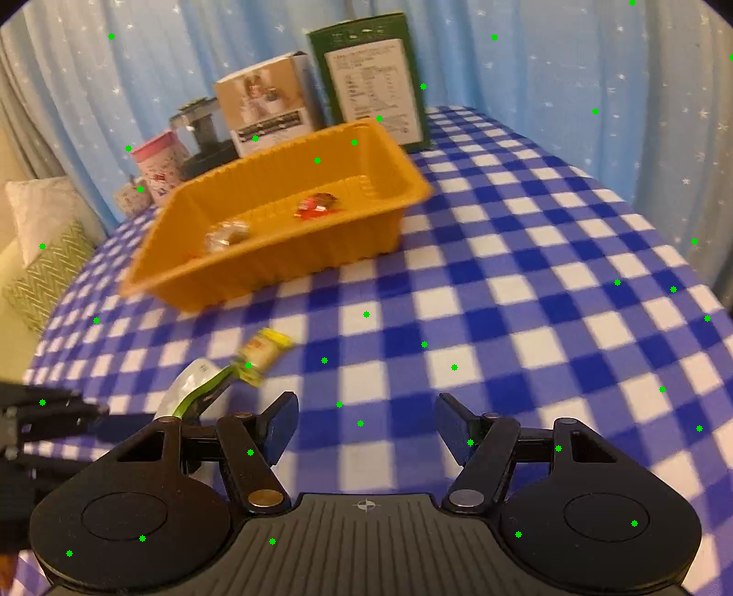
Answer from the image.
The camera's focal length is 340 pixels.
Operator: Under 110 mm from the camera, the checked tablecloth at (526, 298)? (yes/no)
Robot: No
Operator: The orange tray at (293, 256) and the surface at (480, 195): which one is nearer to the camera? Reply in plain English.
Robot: Of the two, the orange tray at (293, 256) and the surface at (480, 195), the one nearest the camera is the orange tray at (293, 256).
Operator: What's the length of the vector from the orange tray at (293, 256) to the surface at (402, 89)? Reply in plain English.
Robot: The distance separating the orange tray at (293, 256) and the surface at (402, 89) is roughly 285 mm.
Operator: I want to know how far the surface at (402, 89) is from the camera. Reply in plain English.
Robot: The camera sees the surface at (402, 89) at a depth of 370 mm.
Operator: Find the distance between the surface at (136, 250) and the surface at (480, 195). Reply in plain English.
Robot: The vector from the surface at (136, 250) to the surface at (480, 195) has a length of 499 mm.
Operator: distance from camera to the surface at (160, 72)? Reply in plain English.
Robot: The range from the camera to the surface at (160, 72) is 624 mm.
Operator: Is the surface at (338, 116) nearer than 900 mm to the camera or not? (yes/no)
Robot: Yes
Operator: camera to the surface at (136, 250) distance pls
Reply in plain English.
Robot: The surface at (136, 250) lies at roughly 448 mm from the camera.
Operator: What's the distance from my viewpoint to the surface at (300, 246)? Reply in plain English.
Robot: The estimated depth of the surface at (300, 246) from the camera is 259 mm.
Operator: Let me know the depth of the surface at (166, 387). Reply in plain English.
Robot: From where the picture was taken, the surface at (166, 387) is about 240 mm away.
